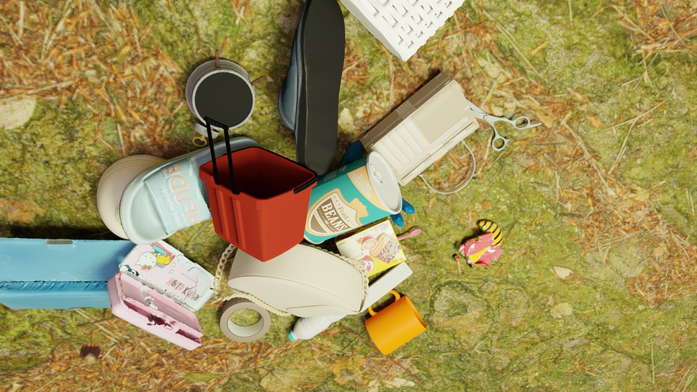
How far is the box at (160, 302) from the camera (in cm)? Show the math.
Edge pixels: (106, 283), (200, 328)
Actual span: about 17.1 cm
Apparent span = sqrt((200 - 106)^2 + (328 - 283)^2) = 104 px
Focal length: about 500 px
Distance = focal length * actual span / apparent span = 500 * 17.1 / 104 = 82.2 cm
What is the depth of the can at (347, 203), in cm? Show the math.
Edge pixels: (305, 226), (400, 190)
Actual span: about 15.8 cm
Apparent span = sqrt((400 - 305)^2 + (226 - 190)^2) = 102 px
Distance = focal length * actual span / apparent span = 500 * 15.8 / 102 = 77.5 cm
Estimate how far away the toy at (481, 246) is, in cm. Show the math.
Edge pixels: (498, 226), (469, 266)
Actual span: about 9.6 cm
Apparent span = sqrt((498 - 469)^2 + (266 - 226)^2) = 49 px
Distance = focal length * actual span / apparent span = 500 * 9.6 / 49 = 98.0 cm
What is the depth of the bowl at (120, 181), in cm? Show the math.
Edge pixels: (154, 155), (116, 235)
Actual span: about 14.1 cm
Apparent span = sqrt((154 - 116)^2 + (235 - 155)^2) = 89 px
Distance = focal length * actual span / apparent span = 500 * 14.1 / 89 = 79.2 cm
